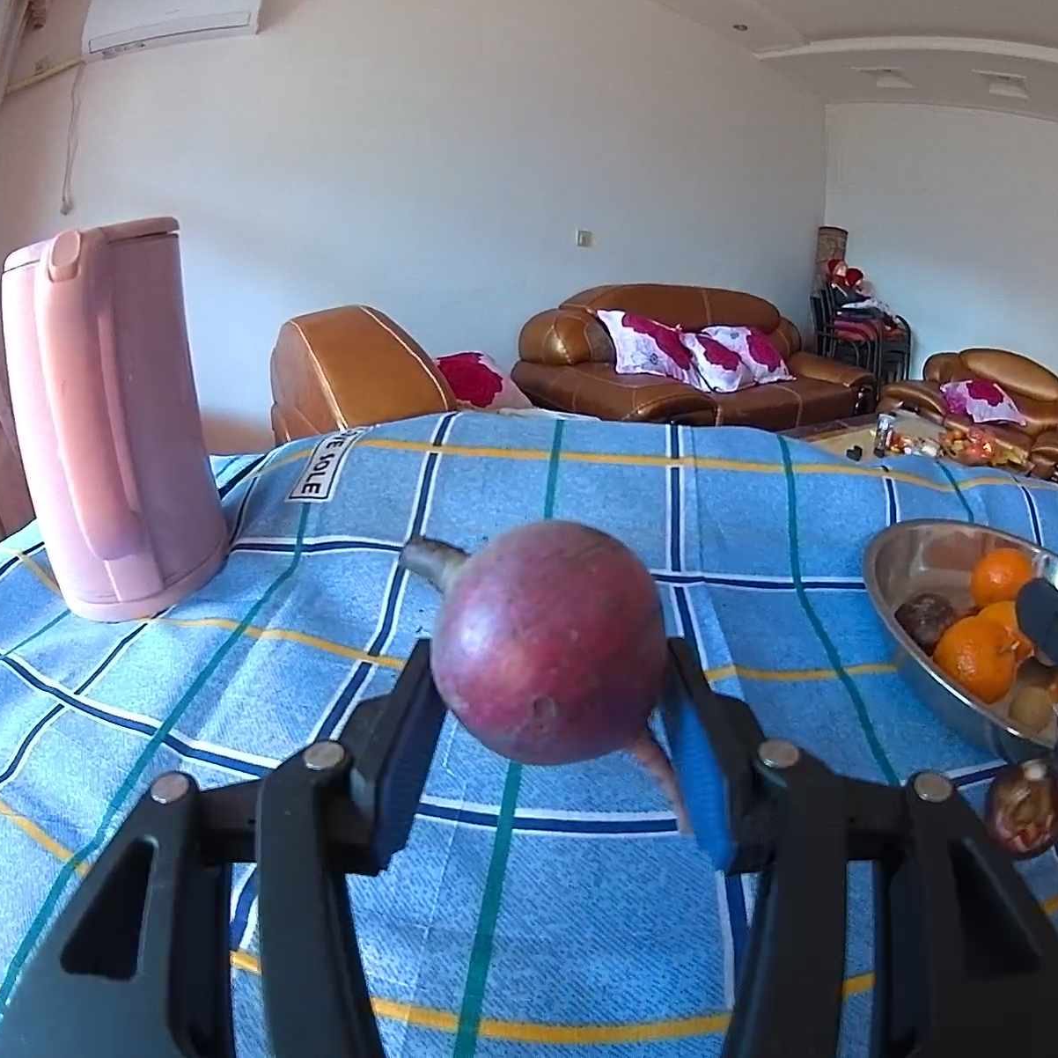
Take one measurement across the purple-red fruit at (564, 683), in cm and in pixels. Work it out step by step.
True span ≈ 4.1 cm
Edges: (443, 700), (666, 669)
Span in pixels = √((666 - 443)² + (700 - 669)²) = 225 px
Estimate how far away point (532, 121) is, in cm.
221.2
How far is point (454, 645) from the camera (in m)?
0.09
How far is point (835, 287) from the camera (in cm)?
336.1
